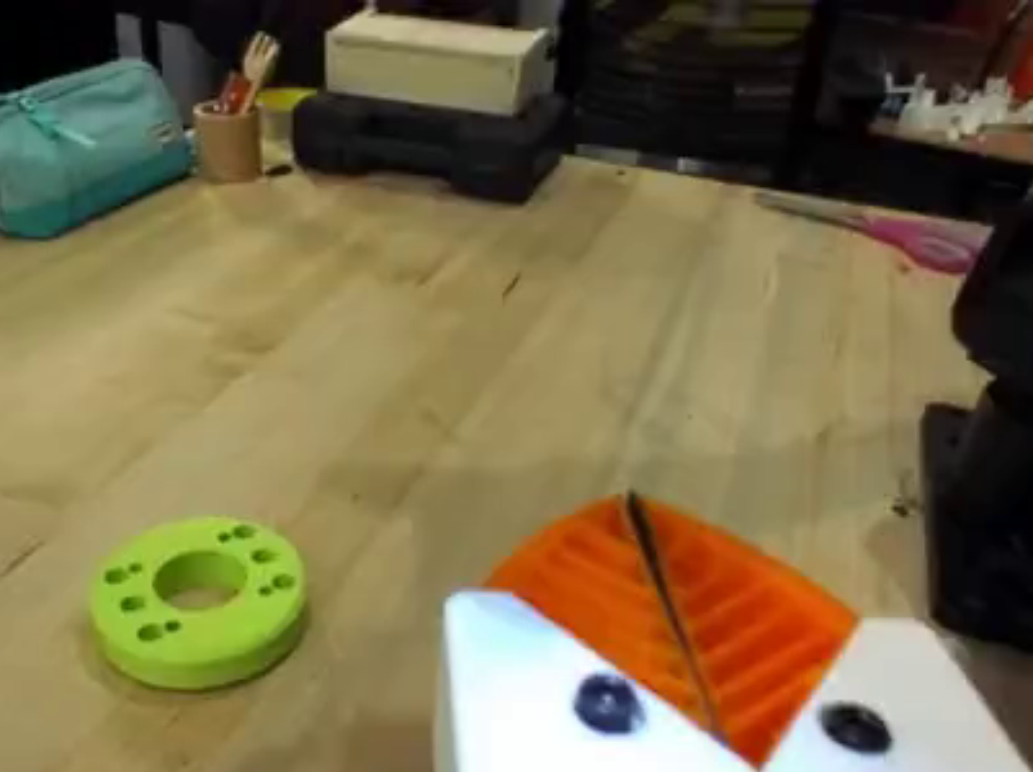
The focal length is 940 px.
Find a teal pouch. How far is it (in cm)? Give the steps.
Location: (68, 140)
Edge pixels: (49, 80), (87, 219)
Span in the image = √((87 - 49)² + (219 - 80)²) = 144 px
True span ≈ 11.2 cm
Depth = focal length × true span / span in the image = 940 × 11.2 / 144 = 73.1 cm
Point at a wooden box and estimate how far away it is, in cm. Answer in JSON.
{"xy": [441, 57], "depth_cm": 85.9}
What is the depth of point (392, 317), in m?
0.65
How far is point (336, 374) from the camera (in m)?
0.58
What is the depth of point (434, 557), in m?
0.44
